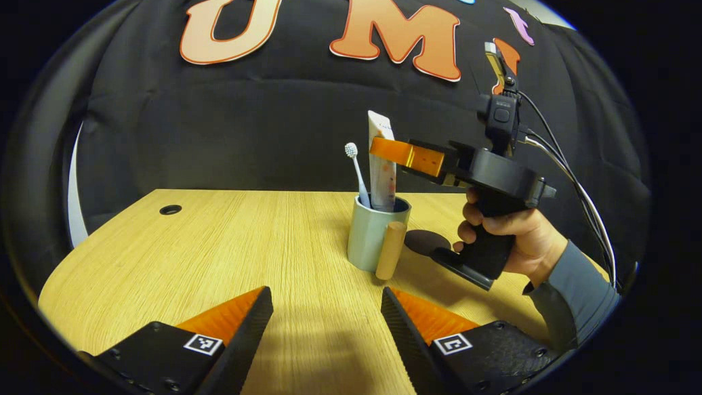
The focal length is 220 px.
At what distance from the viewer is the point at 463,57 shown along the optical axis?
0.469m

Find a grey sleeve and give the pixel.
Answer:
(576, 294)

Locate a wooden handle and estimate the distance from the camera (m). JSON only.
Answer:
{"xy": [390, 251], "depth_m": 0.247}

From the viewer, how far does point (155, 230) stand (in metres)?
0.302

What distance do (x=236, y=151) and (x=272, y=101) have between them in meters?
0.174

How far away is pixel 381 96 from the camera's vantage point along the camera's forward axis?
1.635 ft

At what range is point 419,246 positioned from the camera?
38.9cm

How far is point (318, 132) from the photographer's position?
51.7 cm

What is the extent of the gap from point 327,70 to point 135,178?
2.256ft

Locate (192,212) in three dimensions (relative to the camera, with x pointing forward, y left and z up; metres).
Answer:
(0.400, 0.359, -0.040)

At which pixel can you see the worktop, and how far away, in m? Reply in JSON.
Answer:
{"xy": [240, 246], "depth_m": 0.327}

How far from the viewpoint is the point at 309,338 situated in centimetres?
18.8

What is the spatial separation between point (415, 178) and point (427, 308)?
1.938 feet

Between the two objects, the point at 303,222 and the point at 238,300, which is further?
the point at 303,222

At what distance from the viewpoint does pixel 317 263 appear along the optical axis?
1.055 ft

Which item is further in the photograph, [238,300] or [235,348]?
[238,300]

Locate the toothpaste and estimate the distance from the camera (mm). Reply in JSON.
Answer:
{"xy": [382, 165], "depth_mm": 253}

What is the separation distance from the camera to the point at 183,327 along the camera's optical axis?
2.52 inches

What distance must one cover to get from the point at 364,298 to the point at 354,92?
497 mm

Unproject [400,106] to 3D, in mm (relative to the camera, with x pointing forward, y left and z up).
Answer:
(522, -140, 274)

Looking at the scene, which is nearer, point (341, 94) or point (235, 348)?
point (235, 348)
